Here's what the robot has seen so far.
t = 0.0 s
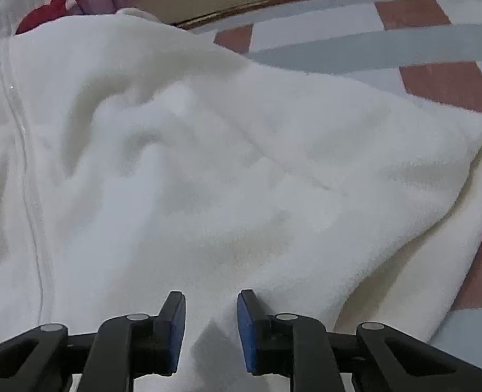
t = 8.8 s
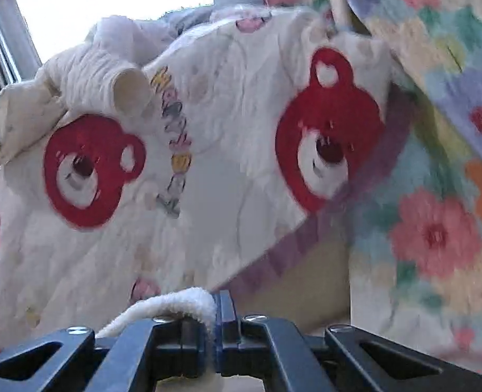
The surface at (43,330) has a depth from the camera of seventy-five centimetres.
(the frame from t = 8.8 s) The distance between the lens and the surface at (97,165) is seventy centimetres.
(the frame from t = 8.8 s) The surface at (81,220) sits seventy-one centimetres from the camera.
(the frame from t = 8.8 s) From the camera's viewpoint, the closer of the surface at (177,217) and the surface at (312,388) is the surface at (312,388).
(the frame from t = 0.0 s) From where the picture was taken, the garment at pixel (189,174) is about twenty-three centimetres away.
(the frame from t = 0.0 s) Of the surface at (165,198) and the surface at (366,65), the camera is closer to the surface at (165,198).
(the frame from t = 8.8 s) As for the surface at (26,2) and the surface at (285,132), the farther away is the surface at (26,2).
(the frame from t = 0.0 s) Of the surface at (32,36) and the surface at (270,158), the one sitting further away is the surface at (32,36).
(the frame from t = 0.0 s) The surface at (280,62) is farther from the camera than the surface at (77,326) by fifteen centimetres.
